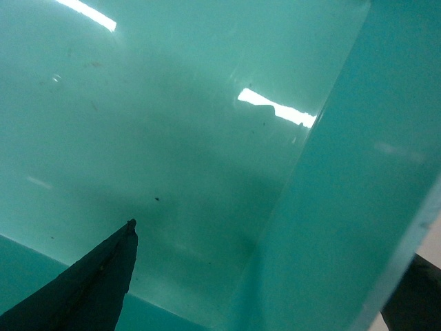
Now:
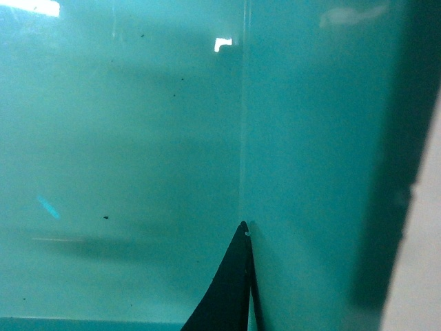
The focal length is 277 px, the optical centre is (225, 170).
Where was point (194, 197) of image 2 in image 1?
[212, 246]
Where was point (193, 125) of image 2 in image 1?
[229, 191]
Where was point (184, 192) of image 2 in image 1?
[205, 239]
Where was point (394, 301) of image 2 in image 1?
out of view
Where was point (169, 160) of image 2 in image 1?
[202, 211]
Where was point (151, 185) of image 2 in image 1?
[182, 226]
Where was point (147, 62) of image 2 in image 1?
[210, 136]
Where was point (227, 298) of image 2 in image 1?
on the gripper
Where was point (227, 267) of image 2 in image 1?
on the gripper
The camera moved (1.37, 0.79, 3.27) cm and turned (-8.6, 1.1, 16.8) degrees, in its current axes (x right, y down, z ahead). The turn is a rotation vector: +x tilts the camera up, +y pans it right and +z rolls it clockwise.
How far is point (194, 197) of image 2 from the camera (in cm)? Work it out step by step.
Match in image 1: (212, 246)
Lens distortion: small
With the camera's turn undone = (212, 246) rotated by (8.6, -1.1, -16.8) degrees = (223, 205)
Disparity in x = 223 - 194 = 29 px
Pixels from centre = 223 - 225 = -2 px
Depth = (focal length * move right - pixels from centre * move ahead) / disparity = (277 * 1.37 - (-2) * 3.27) / 29 = (379.49 - (-6.54)) / 29 = 386.03 / 29 = 13.3 cm
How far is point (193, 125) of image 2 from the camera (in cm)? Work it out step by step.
Match in image 1: (229, 191)
Lens distortion: small
With the camera's turn undone = (229, 191) rotated by (8.6, -1.1, -16.8) degrees = (224, 149)
Disparity in x = 224 - 193 = 31 px
Pixels from centre = 224 - 225 = -1 px
Depth = (focal length * move right - pixels from centre * move ahead) / disparity = (277 * 1.37 - (-1) * 3.27) / 31 = (379.49 - (-3.27)) / 31 = 382.76 / 31 = 12.3 cm
